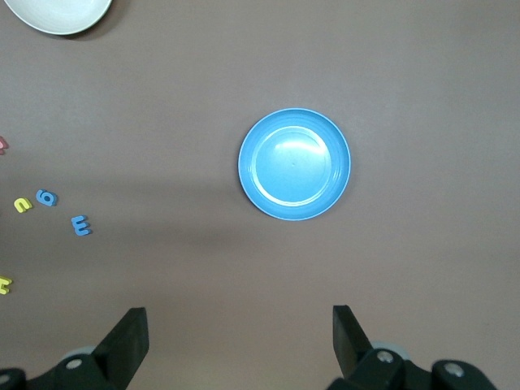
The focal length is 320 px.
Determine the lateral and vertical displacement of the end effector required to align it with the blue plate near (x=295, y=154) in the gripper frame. 0.08 meters to the right, then 0.09 meters up.
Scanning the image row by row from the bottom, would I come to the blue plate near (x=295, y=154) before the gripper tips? No.
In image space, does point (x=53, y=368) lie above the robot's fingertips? No.
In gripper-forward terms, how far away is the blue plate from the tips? Roughly 0.42 meters.
